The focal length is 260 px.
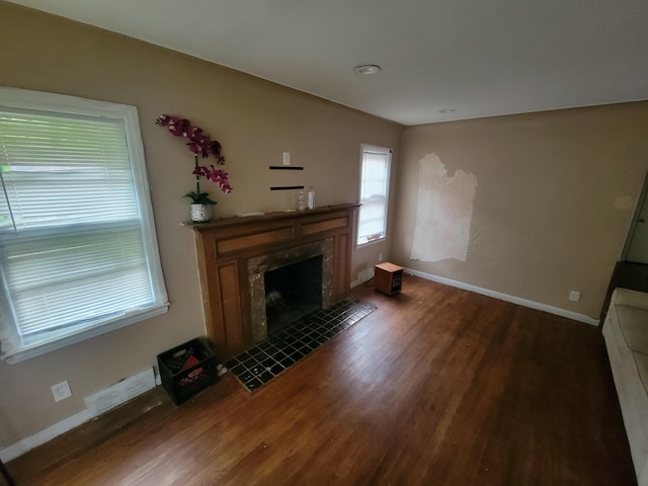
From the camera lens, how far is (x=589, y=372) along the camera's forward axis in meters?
2.18

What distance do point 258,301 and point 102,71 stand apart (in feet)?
6.09

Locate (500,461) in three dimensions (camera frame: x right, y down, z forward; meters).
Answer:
(1.02, 1.26, 1.50)

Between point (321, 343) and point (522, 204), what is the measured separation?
9.33 ft

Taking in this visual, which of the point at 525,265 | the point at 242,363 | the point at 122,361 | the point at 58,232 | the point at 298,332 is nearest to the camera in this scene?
the point at 58,232

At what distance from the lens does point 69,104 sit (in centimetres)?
136

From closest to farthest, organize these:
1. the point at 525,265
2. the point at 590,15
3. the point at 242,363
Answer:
the point at 590,15 < the point at 242,363 < the point at 525,265

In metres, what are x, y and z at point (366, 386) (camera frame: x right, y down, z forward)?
(0.32, 1.11, 2.01)

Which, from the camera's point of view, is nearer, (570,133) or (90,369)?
(90,369)

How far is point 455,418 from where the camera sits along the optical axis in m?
1.76

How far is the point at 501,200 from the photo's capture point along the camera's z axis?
3.23m

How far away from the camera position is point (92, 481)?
138cm

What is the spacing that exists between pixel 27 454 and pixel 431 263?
427cm

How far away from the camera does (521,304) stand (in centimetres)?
327

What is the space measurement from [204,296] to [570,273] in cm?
380

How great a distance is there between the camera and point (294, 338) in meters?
2.56

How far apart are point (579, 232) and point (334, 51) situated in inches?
124

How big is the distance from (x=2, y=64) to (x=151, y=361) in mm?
1841

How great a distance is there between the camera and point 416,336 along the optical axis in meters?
2.63

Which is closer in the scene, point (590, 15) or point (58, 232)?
point (590, 15)

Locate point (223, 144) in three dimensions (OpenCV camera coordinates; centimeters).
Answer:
(-77, -76, 200)

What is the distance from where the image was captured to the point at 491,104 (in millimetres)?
2609
